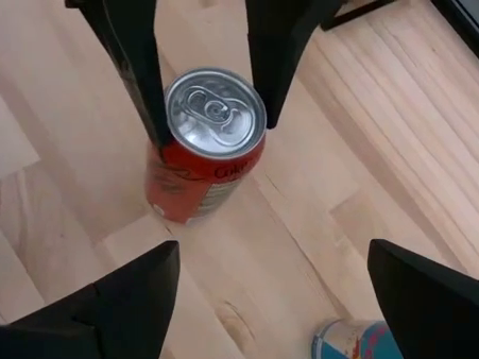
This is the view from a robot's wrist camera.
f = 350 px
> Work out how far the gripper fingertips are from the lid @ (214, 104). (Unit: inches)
~3.9 inches
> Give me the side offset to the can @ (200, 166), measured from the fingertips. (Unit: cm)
left by 3.3 centimeters
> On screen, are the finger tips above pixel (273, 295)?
yes
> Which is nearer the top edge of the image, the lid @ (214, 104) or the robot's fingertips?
the lid @ (214, 104)
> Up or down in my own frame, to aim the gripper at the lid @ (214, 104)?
up
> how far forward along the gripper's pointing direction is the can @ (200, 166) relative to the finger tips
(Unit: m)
~0.073 meters
